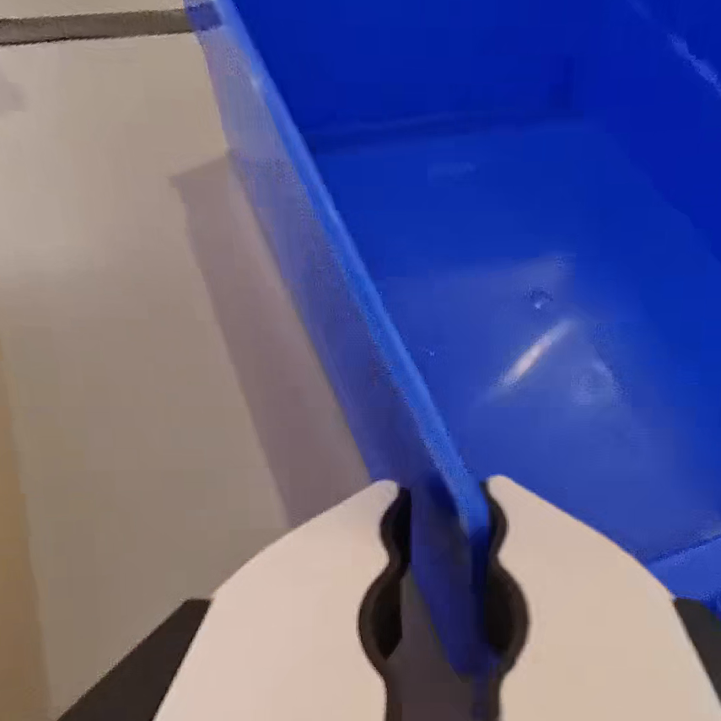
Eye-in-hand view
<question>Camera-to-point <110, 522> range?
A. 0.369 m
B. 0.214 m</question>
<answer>B.</answer>
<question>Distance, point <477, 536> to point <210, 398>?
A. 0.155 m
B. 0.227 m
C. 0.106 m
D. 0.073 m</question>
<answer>A.</answer>
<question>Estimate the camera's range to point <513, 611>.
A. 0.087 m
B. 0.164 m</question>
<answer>A.</answer>
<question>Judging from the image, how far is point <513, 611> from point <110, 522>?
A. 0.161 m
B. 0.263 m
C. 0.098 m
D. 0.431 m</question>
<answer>A.</answer>
